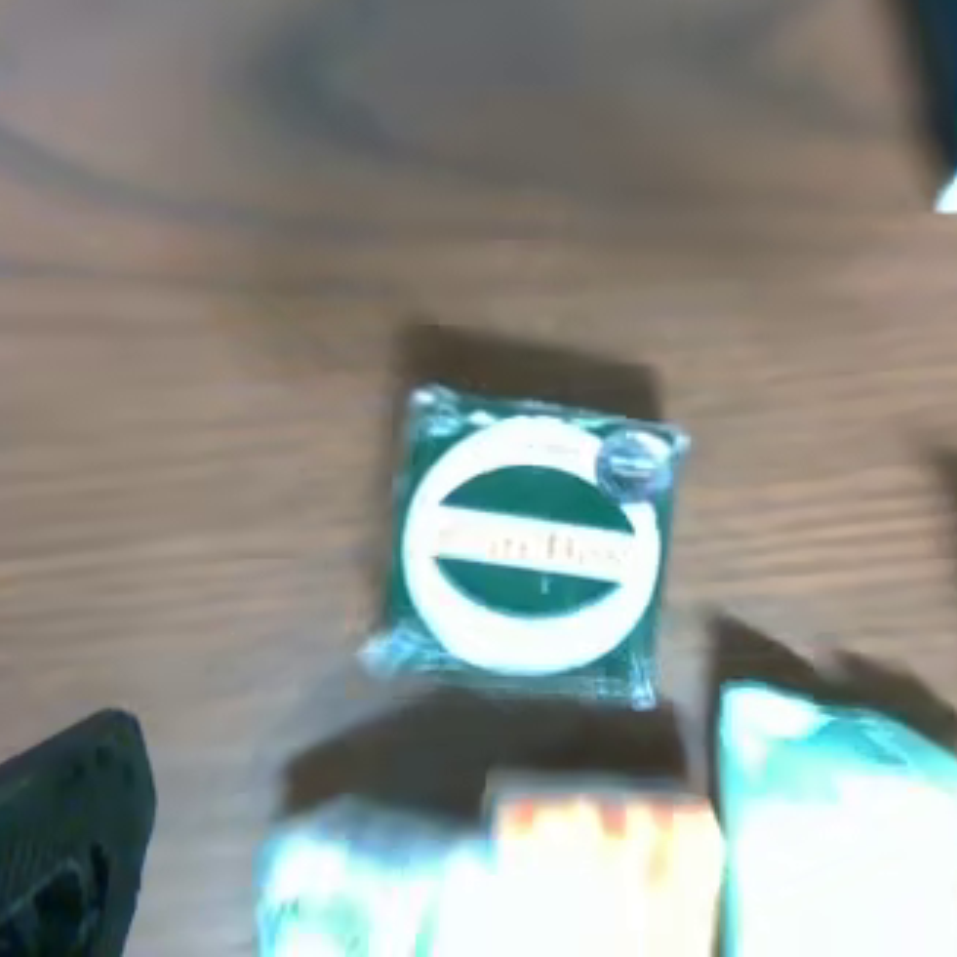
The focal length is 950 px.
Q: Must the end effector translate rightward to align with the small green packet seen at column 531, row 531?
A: No
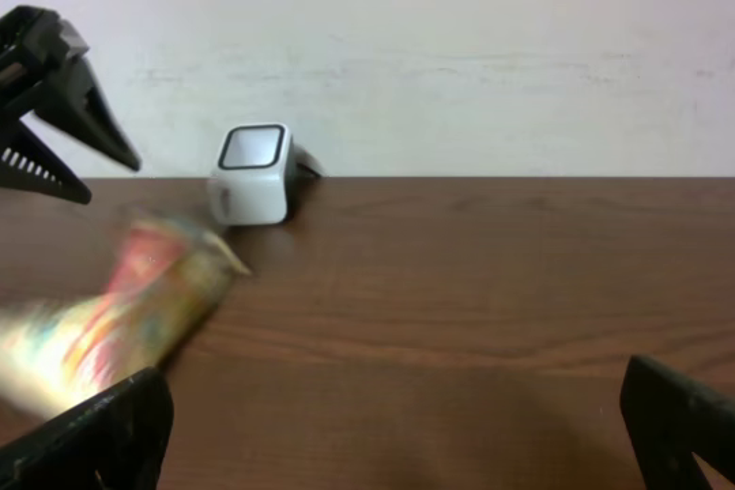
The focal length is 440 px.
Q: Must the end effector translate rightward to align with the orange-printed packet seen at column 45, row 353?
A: No
